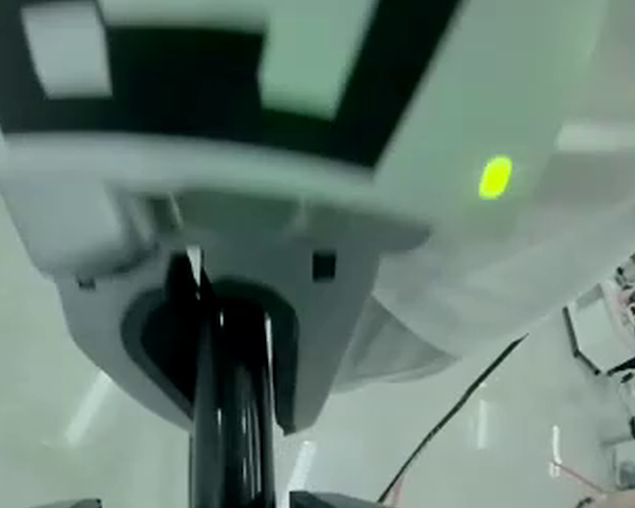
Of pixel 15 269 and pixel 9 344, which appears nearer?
pixel 9 344

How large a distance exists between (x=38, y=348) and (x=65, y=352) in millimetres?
109

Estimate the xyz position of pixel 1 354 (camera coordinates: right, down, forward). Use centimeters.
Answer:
(-109.3, 29.6, 69.4)

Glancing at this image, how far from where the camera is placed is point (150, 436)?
2.600 feet

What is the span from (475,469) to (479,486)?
8.2 cm

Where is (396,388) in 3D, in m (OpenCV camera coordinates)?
(0.389, 0.588, 1.412)

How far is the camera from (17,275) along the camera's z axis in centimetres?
92.1

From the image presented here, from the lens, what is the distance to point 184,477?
0.76 m

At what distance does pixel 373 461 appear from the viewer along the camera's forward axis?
111.3cm

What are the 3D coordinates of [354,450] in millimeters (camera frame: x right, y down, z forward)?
(191, 739, 1109)

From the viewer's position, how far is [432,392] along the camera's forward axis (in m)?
1.49

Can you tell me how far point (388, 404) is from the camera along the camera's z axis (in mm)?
1322

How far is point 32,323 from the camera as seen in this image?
32.52 inches

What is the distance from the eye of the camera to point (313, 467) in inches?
39.02

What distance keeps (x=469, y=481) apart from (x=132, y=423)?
4.931 feet

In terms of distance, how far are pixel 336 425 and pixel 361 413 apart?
0.458ft

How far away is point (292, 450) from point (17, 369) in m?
1.06

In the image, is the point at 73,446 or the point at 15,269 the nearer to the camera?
the point at 73,446

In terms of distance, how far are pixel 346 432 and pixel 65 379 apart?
109.6 cm

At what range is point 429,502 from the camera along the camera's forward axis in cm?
109.8
